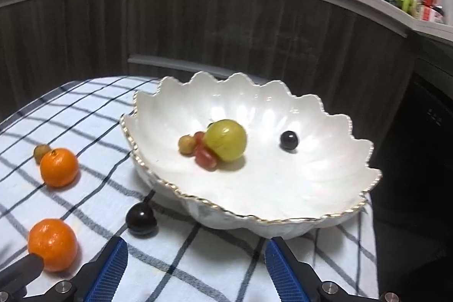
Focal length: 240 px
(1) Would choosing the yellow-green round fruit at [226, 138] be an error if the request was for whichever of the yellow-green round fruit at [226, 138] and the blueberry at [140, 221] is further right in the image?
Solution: no
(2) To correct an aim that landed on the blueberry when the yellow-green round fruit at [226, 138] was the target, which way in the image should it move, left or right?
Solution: right
